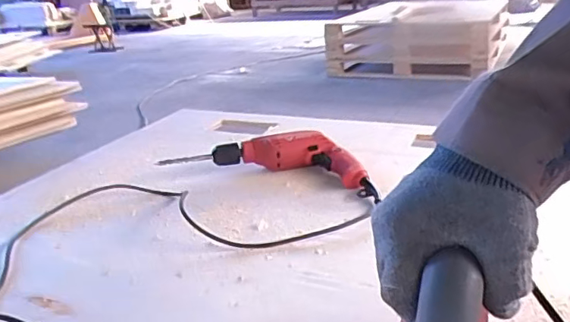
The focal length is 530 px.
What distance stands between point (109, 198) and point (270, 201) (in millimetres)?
279

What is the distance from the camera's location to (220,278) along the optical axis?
2.190 ft

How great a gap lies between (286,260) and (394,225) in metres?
0.396

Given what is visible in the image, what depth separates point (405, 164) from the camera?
105.7 centimetres

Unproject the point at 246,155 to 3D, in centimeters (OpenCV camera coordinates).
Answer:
(-7.1, -1.1, 98.3)

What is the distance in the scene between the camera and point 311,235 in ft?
2.452

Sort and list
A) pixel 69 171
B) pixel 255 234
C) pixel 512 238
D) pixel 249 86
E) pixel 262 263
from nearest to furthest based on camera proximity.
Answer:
pixel 512 238 → pixel 262 263 → pixel 255 234 → pixel 69 171 → pixel 249 86

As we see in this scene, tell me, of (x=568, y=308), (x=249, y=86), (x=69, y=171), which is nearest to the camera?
(x=568, y=308)

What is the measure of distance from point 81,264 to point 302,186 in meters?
0.380

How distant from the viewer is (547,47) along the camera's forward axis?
32.1cm

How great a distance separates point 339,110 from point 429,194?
2.273 metres

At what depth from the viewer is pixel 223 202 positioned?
0.879 meters

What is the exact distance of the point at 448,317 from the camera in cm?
29.0

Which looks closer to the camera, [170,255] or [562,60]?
[562,60]

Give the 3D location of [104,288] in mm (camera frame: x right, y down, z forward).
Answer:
(-225, 159, 657)

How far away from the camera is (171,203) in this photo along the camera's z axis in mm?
872

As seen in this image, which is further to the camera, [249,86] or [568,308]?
[249,86]

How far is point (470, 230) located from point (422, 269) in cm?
3.6

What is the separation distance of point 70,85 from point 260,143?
1.107m

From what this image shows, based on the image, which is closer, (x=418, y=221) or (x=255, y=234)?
(x=418, y=221)

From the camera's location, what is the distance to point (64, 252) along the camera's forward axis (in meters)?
0.746

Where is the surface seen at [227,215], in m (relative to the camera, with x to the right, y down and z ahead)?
(-0.092, 0.086, 0.831)

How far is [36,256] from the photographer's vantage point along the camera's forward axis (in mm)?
731
